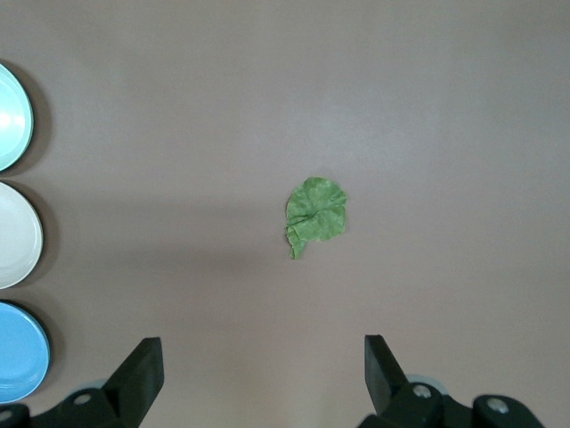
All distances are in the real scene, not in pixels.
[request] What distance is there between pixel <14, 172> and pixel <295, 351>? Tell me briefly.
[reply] About 0.594 metres apart.
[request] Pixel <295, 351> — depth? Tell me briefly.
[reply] 0.644 metres or so.
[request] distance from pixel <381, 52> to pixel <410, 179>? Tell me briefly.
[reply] The distance is about 0.216 metres.
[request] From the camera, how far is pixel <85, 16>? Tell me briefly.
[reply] Approximately 0.556 metres.
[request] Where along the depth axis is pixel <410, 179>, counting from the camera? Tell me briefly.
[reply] Its depth is about 0.593 metres.
